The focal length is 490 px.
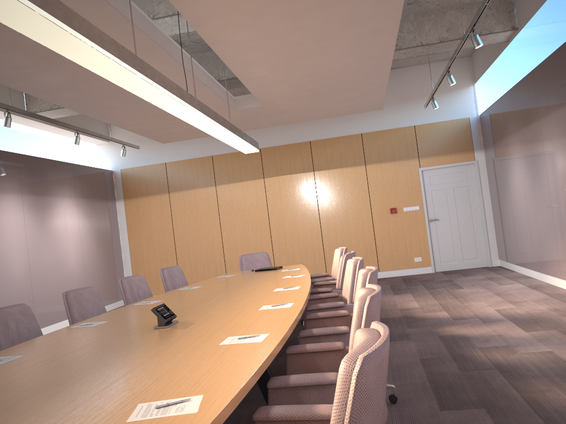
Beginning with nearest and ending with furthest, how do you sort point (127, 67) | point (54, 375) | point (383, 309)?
point (54, 375), point (127, 67), point (383, 309)

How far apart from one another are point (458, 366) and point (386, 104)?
23.3ft

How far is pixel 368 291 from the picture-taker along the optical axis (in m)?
2.45

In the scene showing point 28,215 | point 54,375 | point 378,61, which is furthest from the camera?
point 28,215

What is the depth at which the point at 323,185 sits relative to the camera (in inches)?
407

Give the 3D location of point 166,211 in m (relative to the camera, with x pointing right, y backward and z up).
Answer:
(-2.60, -10.90, 0.02)

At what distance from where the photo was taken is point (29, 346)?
315cm

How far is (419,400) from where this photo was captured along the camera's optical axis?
3405 millimetres

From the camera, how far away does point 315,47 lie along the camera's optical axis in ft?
16.5

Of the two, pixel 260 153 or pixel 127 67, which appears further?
pixel 260 153

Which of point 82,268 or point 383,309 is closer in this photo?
point 383,309

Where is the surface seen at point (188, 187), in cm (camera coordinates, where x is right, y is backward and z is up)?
(-209, -1082, 53)

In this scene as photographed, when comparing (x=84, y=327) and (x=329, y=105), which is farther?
(x=329, y=105)

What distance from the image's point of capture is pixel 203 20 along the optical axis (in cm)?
406

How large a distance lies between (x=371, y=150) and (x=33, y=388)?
881 cm

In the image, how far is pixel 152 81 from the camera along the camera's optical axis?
3398 mm

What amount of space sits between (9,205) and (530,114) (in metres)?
8.02

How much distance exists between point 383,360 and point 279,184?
916cm

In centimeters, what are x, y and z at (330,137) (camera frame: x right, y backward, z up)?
(101, -1034, 157)

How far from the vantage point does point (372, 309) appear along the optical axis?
2.28 meters

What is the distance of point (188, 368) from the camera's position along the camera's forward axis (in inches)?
84.7

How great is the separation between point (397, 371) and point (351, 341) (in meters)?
2.05

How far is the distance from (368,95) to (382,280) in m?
3.99
